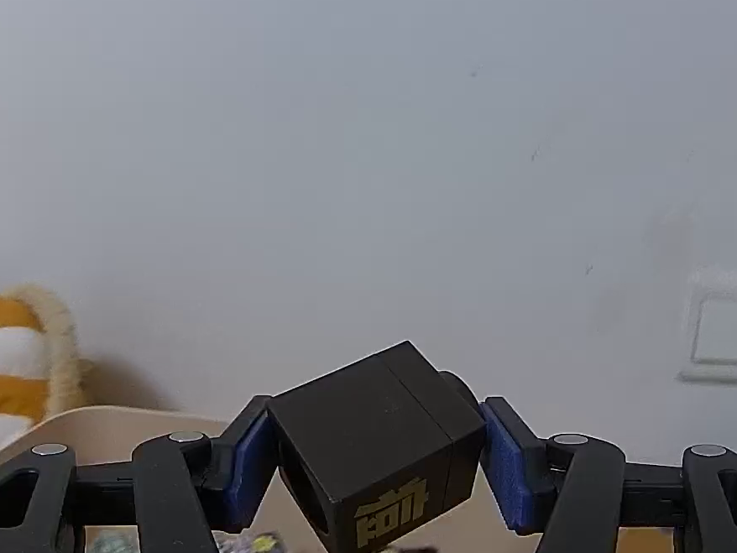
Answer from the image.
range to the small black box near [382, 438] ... 4.6 inches.
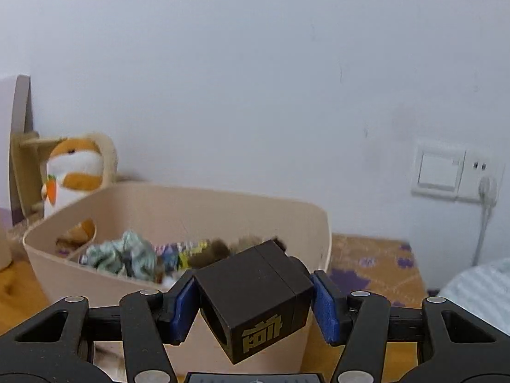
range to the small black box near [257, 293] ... 4.6 inches.
